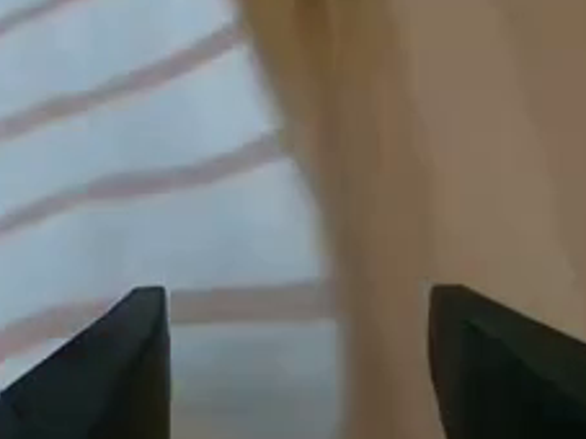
The camera is separated from the spot at 259,47 by 0.20 meters.
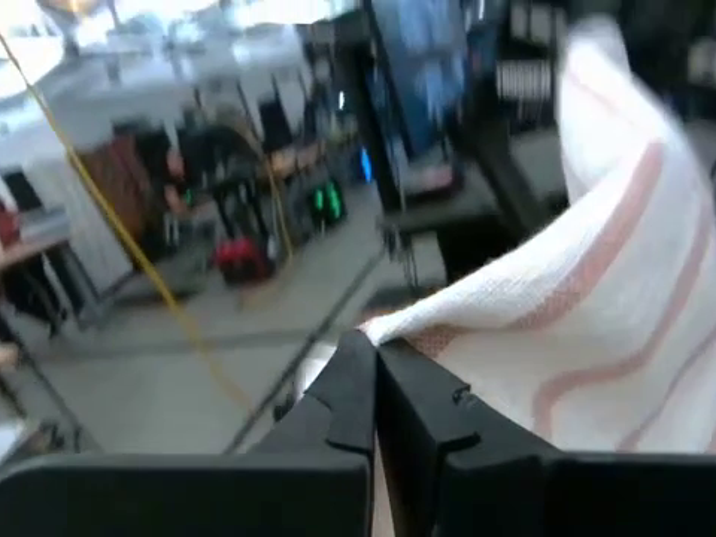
The camera is separated from the spot at 311,220 by 5.07 meters.
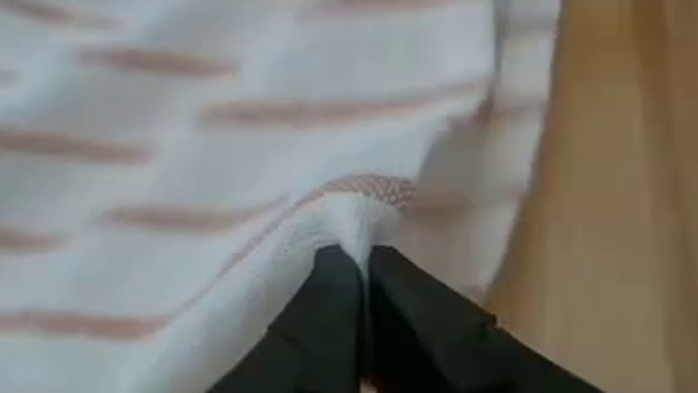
The camera is separated from the spot at 620,133 by 0.17 meters.
